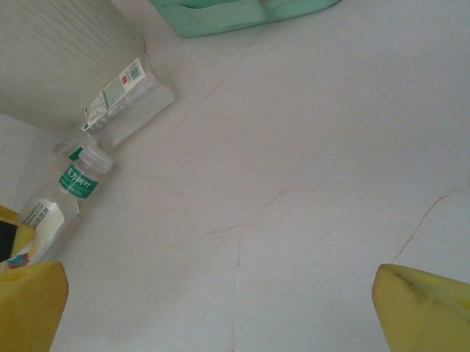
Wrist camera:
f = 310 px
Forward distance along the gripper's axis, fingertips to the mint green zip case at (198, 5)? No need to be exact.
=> Still 34 centimetres.
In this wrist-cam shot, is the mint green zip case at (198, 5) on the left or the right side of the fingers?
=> Going by the photo, left.
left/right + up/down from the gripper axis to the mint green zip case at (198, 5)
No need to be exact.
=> The gripper should go 2 centimetres left and 8 centimetres up.
